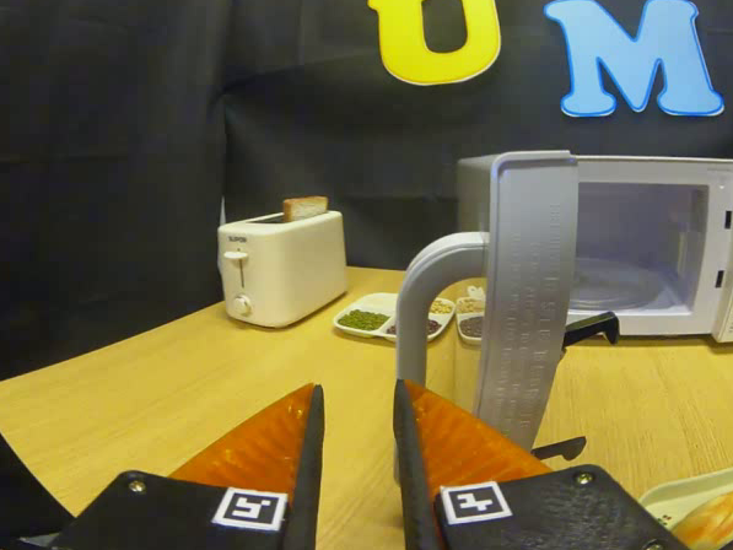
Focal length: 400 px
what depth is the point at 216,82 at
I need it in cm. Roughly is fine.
85 cm
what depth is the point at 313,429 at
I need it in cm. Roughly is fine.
11 cm
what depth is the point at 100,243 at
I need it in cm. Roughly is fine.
66 cm
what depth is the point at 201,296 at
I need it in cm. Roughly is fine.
93 cm
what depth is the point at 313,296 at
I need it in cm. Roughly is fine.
61 cm
